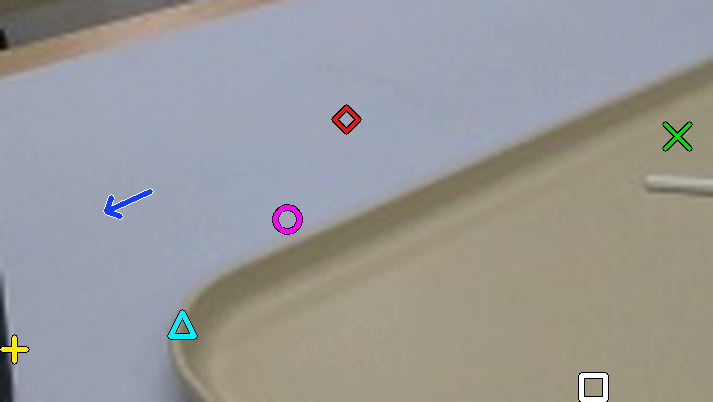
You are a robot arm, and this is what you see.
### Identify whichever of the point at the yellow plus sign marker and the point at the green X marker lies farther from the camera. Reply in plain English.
The more distant is the point at the green X marker.

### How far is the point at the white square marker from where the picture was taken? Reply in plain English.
Somewhere near 229 mm.

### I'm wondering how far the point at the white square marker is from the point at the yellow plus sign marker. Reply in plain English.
Estimated: 156 mm.

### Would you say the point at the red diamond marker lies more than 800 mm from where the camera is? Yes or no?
no

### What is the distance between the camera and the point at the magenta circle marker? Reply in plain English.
The camera is 306 mm from the point at the magenta circle marker.

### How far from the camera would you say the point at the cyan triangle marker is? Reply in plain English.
It's 236 mm away.

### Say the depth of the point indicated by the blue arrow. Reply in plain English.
Close to 313 mm.

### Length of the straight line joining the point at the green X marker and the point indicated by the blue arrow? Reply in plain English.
210 mm or so.

